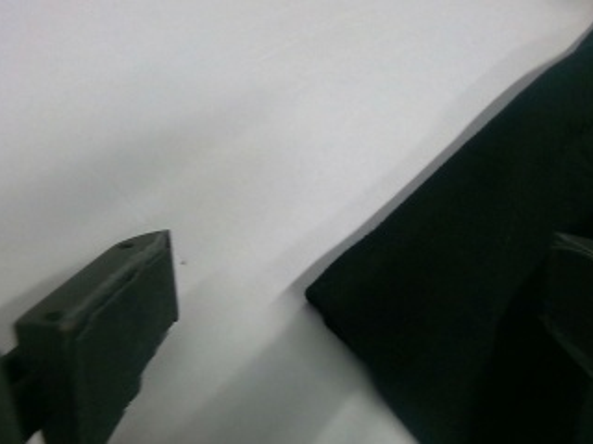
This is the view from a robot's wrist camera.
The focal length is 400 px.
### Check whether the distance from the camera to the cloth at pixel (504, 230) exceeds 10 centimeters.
Yes.

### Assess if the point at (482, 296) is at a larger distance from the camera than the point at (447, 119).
No.

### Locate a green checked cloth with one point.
Green checked cloth not found.

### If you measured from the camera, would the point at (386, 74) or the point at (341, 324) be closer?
The point at (341, 324).

